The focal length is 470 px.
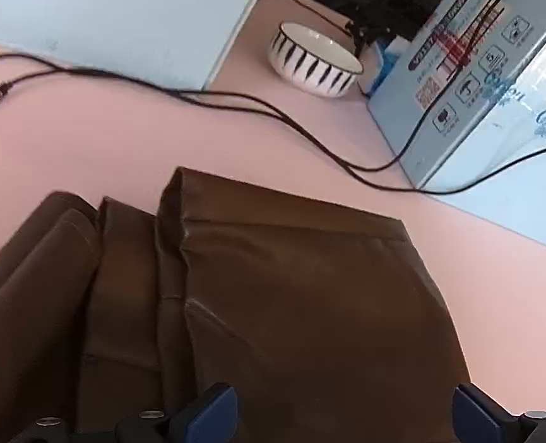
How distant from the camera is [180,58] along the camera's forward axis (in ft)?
1.17

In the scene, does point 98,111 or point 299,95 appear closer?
point 98,111

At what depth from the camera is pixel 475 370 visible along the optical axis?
298 mm

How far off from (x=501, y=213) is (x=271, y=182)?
30.7 cm

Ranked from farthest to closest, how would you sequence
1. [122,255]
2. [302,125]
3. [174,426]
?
[302,125] > [122,255] > [174,426]

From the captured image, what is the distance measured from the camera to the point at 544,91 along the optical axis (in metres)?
0.39

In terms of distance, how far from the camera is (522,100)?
39.1cm

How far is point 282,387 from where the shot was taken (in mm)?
166

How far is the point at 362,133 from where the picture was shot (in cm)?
50.4

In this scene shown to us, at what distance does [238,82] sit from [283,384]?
1.137 feet

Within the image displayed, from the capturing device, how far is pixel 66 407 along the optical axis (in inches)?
5.76

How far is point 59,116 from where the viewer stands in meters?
0.29

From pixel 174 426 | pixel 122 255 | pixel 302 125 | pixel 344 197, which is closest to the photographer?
pixel 174 426

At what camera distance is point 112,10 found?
0.32m

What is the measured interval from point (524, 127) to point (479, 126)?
2.10 inches

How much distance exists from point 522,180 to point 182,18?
0.39m

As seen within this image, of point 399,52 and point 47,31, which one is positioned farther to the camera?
point 399,52

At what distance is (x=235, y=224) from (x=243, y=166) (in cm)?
13.8

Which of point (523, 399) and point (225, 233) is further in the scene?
point (523, 399)

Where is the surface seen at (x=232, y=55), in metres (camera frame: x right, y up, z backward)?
(-0.048, 0.183, -0.498)

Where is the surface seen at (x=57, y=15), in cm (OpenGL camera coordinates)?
(-17.2, 16.2, -31.4)

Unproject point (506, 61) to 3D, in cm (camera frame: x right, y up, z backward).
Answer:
(20.9, 15.5, -38.1)

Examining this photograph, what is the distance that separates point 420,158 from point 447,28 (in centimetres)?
15.6
